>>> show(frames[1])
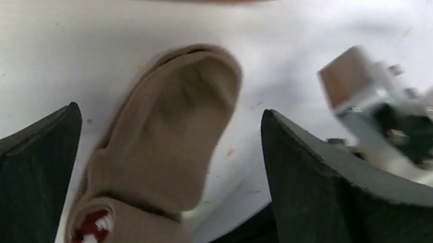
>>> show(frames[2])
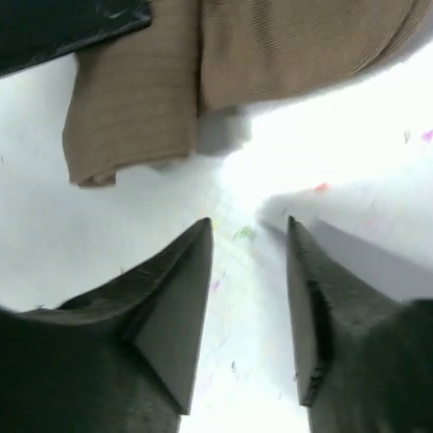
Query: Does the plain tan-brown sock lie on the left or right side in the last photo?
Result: Right
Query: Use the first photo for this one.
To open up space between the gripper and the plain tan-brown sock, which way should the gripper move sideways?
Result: Right
